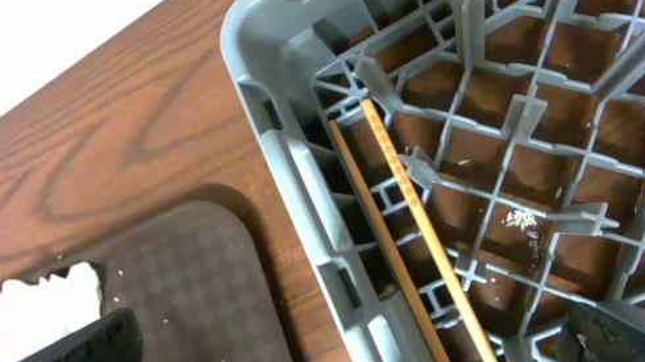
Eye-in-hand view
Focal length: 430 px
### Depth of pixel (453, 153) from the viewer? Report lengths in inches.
Around 10.3 inches.

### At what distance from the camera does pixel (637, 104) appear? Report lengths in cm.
Around 23.0 centimetres.

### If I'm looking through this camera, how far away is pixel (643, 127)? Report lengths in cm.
Around 22.9 centimetres.

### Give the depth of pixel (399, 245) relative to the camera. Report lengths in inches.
Around 10.1 inches.

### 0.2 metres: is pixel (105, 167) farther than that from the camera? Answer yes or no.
Yes.

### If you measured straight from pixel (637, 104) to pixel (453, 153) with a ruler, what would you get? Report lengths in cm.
Around 10.4 centimetres.

